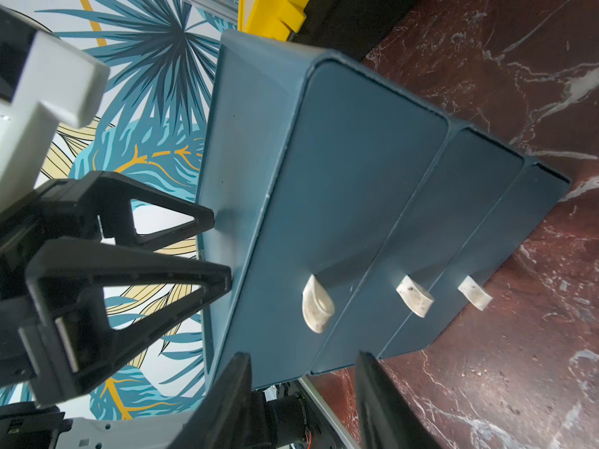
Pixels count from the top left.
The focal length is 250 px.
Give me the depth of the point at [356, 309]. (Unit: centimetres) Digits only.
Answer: 16.7
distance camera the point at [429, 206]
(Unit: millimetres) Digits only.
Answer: 135
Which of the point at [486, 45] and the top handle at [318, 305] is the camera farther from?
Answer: point at [486, 45]
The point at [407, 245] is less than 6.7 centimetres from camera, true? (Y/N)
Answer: N
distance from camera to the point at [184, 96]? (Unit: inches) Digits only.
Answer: 23.5
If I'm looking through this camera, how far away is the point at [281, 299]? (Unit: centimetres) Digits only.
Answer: 13.5
